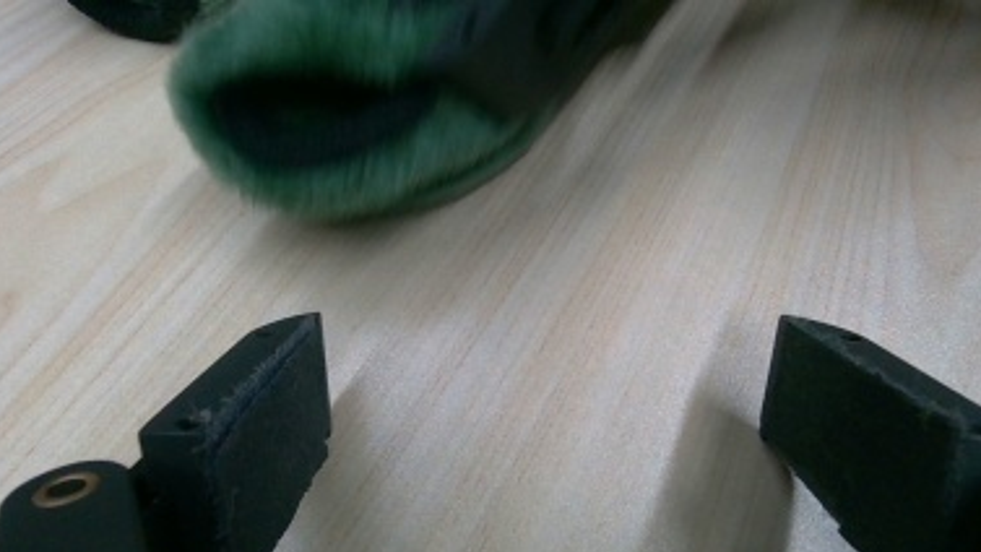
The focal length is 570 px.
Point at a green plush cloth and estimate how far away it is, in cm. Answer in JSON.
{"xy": [318, 61], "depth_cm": 9.0}
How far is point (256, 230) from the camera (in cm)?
12.3
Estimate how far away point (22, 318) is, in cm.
11.3
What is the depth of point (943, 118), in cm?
14.0
